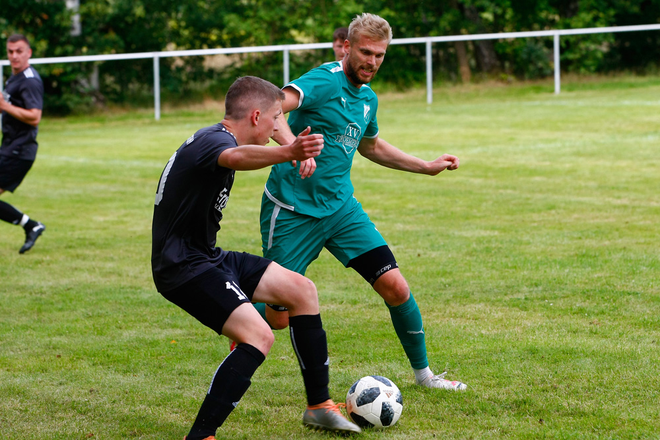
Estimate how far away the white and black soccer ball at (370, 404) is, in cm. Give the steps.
Edge pixels: (345, 401), (402, 401)
Actual size ≈ 28.5 cm
Apparent size = 402 − 345 = 57 px
Focal length ≈ 1650 px
Distance from the camera = focal length × actual size / apparent size = 1650 × 28.5 / 57 = 825.0 cm
